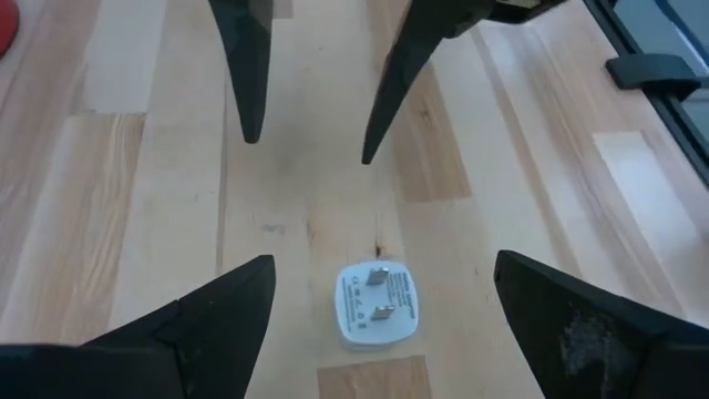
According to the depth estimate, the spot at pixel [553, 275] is 87 millimetres from the camera.
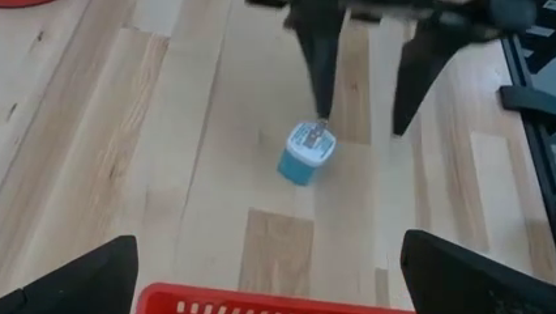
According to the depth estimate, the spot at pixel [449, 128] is 375 millimetres from the camera.
